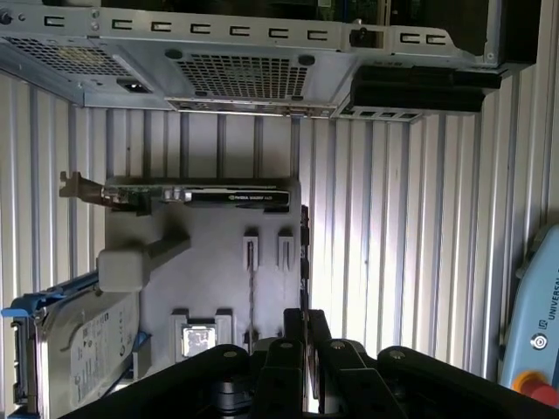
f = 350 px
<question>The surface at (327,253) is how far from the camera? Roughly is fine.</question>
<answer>37 centimeters</answer>
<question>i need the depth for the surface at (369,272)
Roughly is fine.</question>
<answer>38 centimeters</answer>
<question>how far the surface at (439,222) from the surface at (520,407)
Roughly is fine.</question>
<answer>32 centimeters</answer>
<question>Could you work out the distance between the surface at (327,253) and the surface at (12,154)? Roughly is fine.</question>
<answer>35 centimeters</answer>
